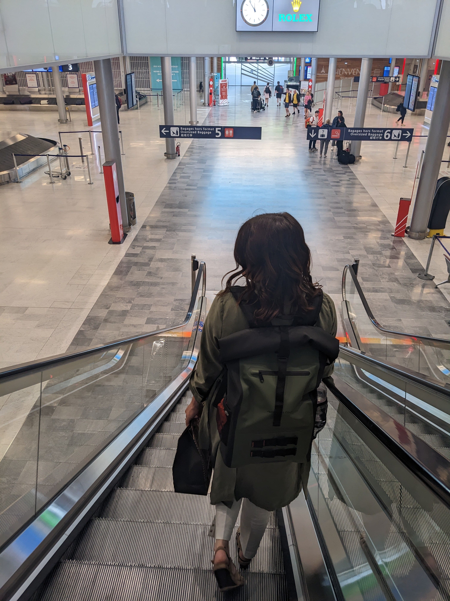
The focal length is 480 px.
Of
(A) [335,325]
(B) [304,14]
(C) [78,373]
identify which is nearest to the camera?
(A) [335,325]

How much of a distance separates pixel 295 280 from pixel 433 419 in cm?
140

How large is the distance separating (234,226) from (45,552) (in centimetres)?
1111

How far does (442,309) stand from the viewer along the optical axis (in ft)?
29.9

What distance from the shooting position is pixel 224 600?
82.8 inches

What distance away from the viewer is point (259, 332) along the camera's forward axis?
166cm

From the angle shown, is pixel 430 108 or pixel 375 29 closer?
pixel 375 29

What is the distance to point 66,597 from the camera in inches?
81.0

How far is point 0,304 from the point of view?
891cm

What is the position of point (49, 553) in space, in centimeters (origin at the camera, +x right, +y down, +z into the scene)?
(-80, 115, 218)

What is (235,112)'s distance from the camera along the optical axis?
28828 mm

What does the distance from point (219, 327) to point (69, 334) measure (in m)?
6.87

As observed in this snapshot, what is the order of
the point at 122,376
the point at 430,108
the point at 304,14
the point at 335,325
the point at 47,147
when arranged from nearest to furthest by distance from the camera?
the point at 335,325 < the point at 122,376 < the point at 304,14 < the point at 430,108 < the point at 47,147

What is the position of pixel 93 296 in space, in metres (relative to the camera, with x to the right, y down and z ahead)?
(-2.58, -0.08, 9.37)

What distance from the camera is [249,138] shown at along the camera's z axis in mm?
14719

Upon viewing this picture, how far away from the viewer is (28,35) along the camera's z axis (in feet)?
21.4

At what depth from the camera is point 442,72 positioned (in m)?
10.6

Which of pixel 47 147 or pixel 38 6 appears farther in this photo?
pixel 47 147

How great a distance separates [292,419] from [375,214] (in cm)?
1322

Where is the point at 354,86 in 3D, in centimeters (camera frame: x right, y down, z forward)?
(950, -1572, 3512)

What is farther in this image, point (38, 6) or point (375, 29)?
point (375, 29)

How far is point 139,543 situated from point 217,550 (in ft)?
1.70

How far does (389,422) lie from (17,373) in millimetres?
1593
